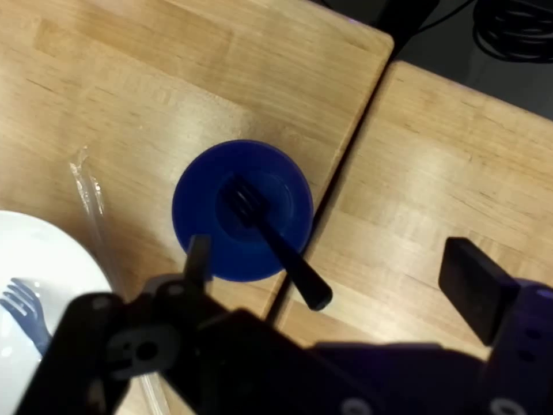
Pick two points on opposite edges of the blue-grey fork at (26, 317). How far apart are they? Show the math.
Physical size ≈ 2.4 cm
Endpoints: (18, 324), (41, 305)
Size in pixels = √((41 − 18)² + (324 − 305)²) = 30 px
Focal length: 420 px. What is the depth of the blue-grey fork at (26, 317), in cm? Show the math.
Depth = focal length × physical size / size in pixels = 420 × 2.4 / 30 = 33.6 cm
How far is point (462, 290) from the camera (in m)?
0.14
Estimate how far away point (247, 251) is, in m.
0.28
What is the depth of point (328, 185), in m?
0.34
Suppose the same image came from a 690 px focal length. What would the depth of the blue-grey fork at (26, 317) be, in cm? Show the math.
Depth = focal length × physical size / size in pixels = 690 × 2.4 / 30 = 55.2 cm
